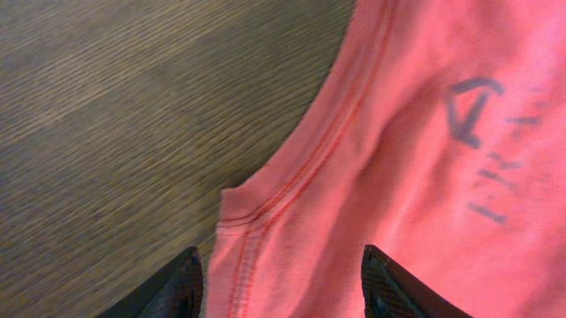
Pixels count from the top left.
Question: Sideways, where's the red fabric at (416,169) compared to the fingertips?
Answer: right by 7.0 cm

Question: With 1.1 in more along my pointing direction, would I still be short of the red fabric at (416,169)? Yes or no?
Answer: yes

